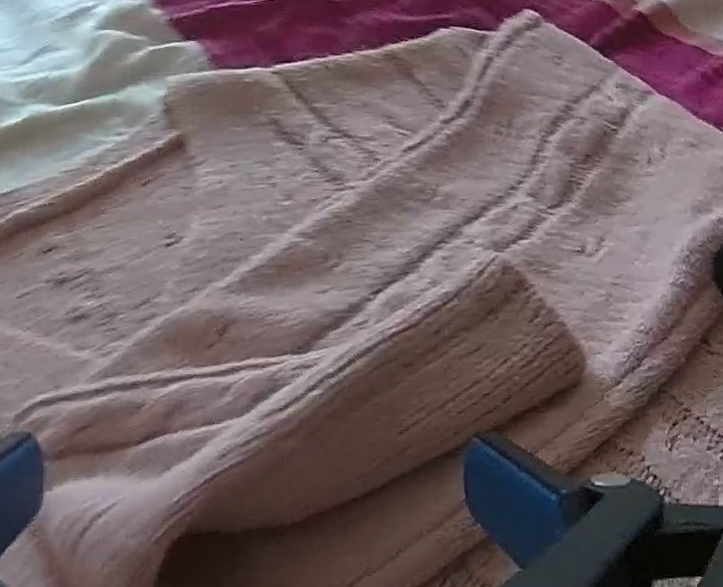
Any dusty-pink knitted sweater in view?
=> yes
